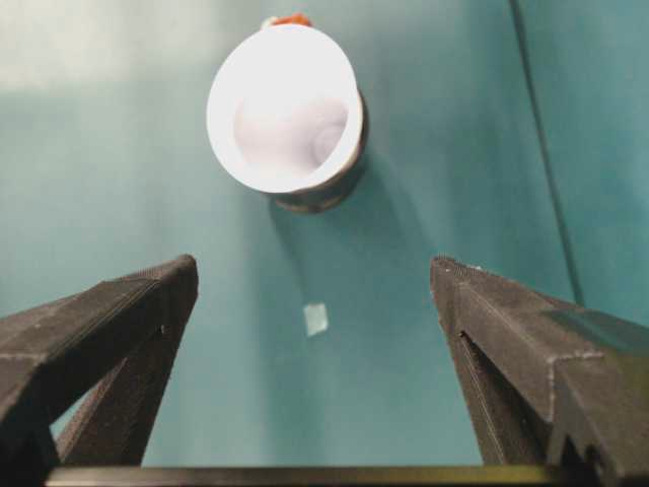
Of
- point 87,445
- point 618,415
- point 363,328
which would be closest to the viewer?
point 618,415

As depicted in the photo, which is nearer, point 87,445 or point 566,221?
point 87,445

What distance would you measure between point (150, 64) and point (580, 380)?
0.401 metres

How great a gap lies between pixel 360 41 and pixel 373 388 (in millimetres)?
218

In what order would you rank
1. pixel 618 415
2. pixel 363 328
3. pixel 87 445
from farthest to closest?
pixel 363 328
pixel 87 445
pixel 618 415

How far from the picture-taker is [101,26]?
1.359ft

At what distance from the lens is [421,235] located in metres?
0.381

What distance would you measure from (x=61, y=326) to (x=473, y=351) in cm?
6.4

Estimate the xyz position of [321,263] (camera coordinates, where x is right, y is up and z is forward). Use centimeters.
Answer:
(-0.9, 0.6, 38.1)

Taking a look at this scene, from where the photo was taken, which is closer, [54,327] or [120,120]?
[54,327]

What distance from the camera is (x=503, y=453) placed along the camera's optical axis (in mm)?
94

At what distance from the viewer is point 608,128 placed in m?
0.387

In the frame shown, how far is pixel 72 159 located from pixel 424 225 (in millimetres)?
225

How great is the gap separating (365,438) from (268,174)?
15.9cm

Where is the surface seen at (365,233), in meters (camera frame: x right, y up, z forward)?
(0.017, 0.023, 0.383)

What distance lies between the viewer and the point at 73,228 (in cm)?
39.2

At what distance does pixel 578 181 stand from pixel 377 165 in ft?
0.400

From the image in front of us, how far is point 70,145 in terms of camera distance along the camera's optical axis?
0.401 meters

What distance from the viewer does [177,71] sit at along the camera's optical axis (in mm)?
406

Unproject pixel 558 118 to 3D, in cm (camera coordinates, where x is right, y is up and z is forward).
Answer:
(13.6, 9.6, 38.9)

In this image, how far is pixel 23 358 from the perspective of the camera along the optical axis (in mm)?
66

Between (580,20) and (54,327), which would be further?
(580,20)

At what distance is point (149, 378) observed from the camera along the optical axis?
10.6 centimetres
